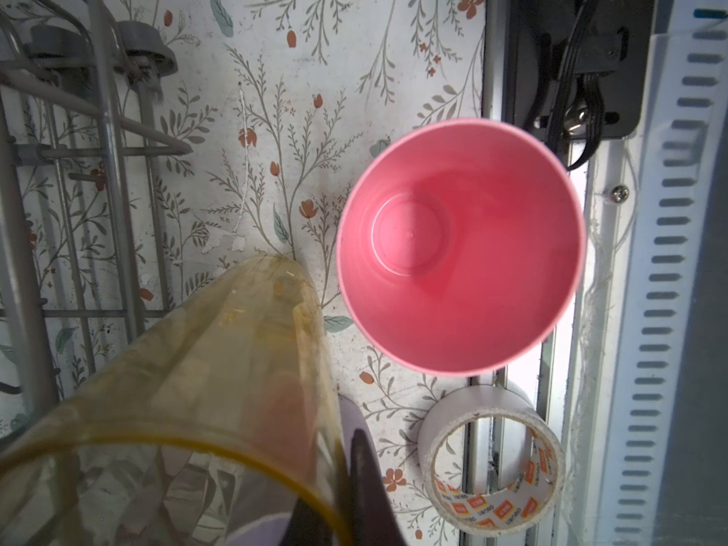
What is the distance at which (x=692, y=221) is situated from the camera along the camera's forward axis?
0.665 feet

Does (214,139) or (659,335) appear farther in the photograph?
(659,335)

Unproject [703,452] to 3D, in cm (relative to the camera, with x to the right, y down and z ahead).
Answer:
(23.2, 11.5, 22.9)

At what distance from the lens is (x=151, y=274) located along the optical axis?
0.679 feet

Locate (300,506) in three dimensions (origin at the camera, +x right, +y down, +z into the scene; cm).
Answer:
(-1.4, 4.6, 6.4)

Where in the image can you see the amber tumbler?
[186,401]

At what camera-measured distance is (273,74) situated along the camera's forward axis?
0.611ft

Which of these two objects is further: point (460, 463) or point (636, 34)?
point (460, 463)

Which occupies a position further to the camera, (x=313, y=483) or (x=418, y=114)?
(x=418, y=114)

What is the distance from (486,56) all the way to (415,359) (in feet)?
0.576

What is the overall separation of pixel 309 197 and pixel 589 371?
0.713 feet

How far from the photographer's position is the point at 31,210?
0.198 m

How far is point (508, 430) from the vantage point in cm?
23.0

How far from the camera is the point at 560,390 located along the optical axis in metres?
0.222

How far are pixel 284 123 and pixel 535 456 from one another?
0.275m

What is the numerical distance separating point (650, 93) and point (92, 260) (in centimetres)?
37.1

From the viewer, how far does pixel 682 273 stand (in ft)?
0.683

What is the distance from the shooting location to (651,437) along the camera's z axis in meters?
0.227
